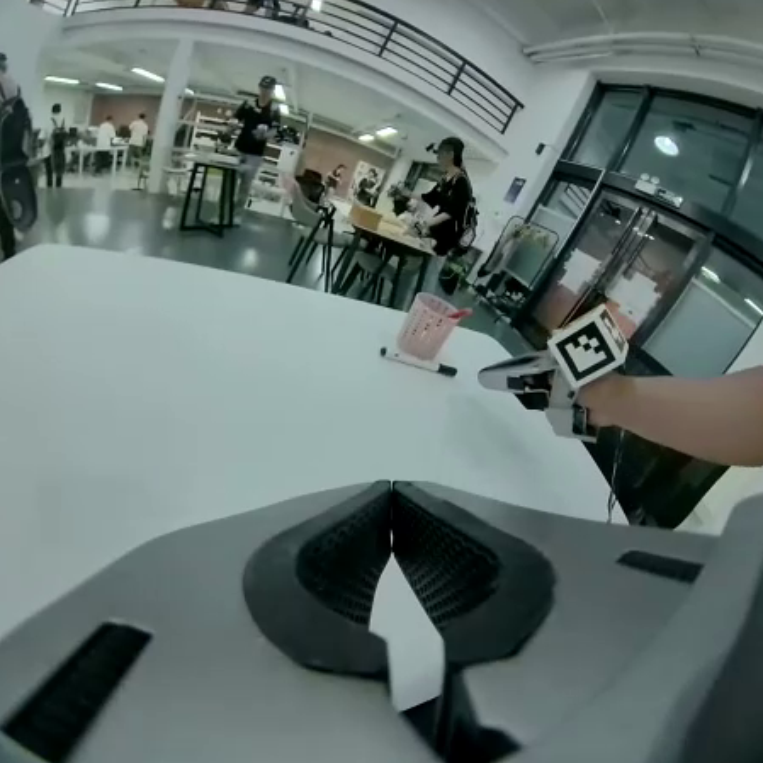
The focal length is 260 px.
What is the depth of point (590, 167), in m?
2.695
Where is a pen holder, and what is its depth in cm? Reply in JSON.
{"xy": [427, 328], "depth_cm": 42.6}
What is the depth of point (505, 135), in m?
3.744
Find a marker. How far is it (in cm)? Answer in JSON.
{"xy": [393, 356], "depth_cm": 42.9}
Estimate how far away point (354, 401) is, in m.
0.326
